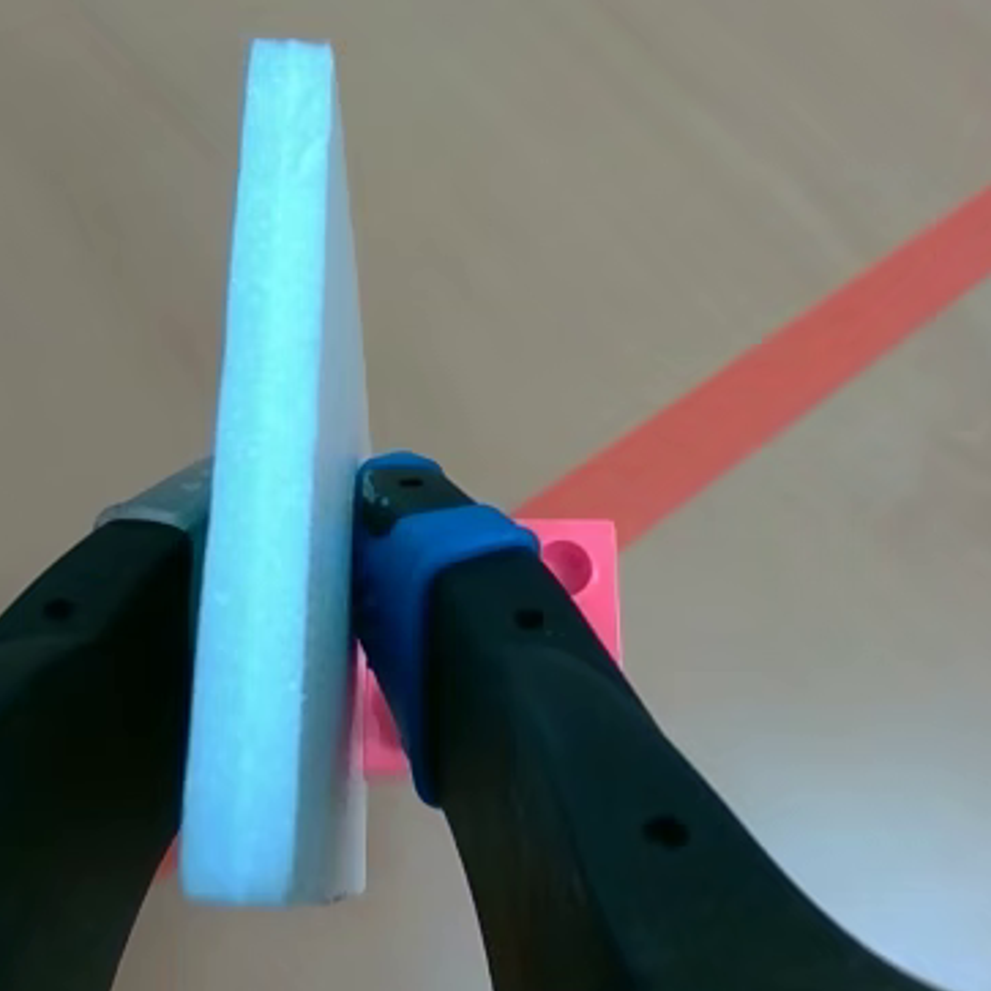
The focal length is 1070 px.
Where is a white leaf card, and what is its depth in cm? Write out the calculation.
Location: (268, 339)
Opposite edges: (272, 905), (278, 39)
Apparent size = √((278 − 272)² + (905 − 39)²) = 866 px
Physical size ≈ 7.1 cm
Distance = focal length × physical size ÷ apparent size = 1070 × 7.1 ÷ 866 = 8.8 cm
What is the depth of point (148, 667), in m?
0.096
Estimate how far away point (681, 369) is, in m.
0.251
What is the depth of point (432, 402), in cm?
23.8
